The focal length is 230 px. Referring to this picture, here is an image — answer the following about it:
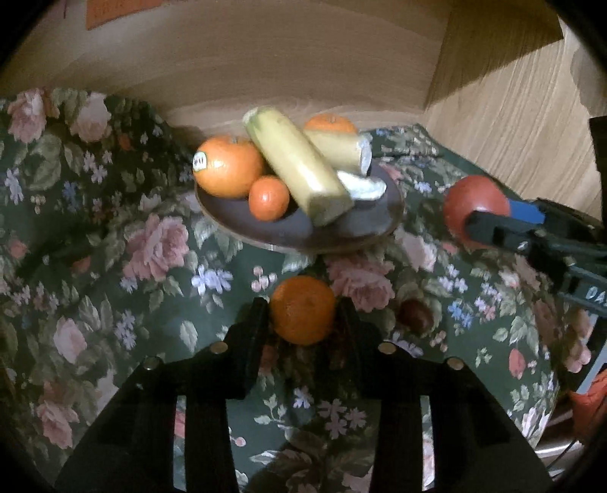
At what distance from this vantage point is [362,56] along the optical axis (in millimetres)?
243

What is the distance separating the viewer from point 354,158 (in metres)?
0.175

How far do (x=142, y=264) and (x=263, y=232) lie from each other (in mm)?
98

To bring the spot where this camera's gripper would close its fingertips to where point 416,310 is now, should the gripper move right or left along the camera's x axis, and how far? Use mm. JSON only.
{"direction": "right", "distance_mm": 78}

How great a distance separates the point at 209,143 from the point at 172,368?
162 millimetres

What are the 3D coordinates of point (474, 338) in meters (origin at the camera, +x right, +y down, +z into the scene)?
(0.135, 0.074, 0.135)

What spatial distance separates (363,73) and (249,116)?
0.733ft

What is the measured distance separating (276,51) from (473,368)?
366 mm

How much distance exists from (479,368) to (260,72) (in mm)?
363

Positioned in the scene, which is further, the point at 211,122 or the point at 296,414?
the point at 211,122

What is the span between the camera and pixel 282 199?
167 mm

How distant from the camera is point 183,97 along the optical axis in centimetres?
19.9

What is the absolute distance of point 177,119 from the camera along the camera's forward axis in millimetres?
215

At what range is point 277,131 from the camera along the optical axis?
0.531 ft

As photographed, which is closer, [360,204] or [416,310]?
[416,310]

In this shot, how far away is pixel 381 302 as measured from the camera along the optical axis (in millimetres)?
156

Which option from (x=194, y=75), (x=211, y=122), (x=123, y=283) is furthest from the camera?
(x=211, y=122)

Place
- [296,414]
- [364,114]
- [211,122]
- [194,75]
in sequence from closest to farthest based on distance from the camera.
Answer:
[296,414] → [194,75] → [211,122] → [364,114]

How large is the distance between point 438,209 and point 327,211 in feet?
0.540

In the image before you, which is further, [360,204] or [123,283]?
[360,204]

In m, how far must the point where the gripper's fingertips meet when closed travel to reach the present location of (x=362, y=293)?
0.051

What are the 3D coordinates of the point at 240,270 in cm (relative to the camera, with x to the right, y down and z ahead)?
(-4.4, 1.8, 16.0)

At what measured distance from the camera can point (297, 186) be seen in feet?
0.541

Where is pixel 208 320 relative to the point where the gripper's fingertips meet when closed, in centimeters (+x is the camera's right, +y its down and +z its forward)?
(-5.9, 1.3, 0.1)

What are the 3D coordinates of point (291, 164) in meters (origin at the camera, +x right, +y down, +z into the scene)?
(-0.008, -0.058, 0.163)

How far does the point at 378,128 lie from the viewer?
0.351 metres

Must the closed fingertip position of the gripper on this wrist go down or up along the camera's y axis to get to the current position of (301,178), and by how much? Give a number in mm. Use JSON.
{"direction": "up", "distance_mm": 82}
